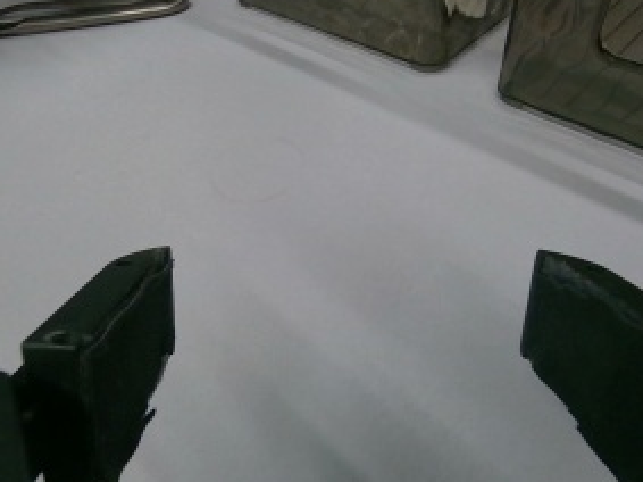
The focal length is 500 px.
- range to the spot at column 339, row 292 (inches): 6
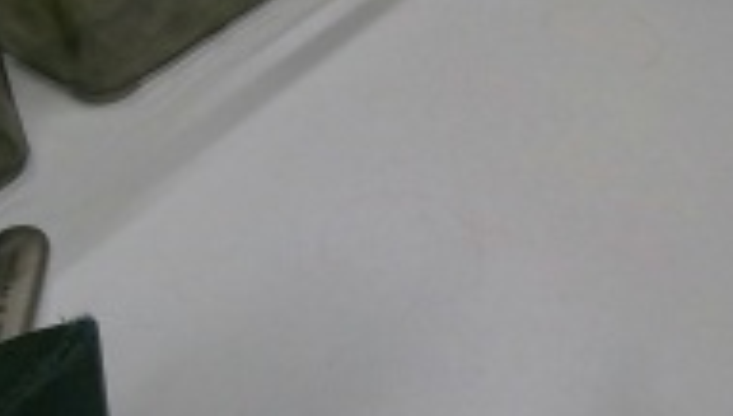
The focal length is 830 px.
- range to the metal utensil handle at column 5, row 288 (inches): 7
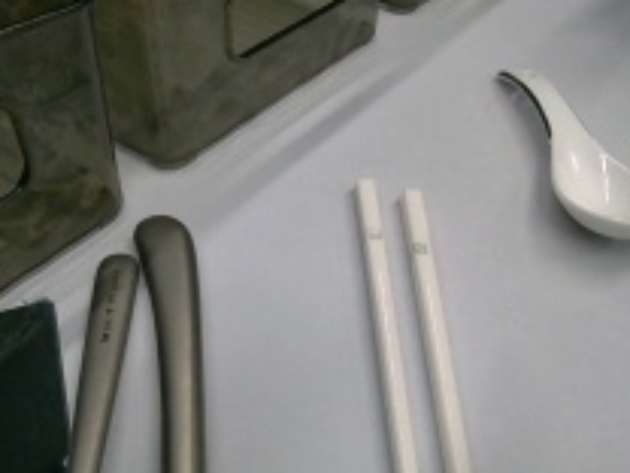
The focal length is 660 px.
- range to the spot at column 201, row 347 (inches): 8
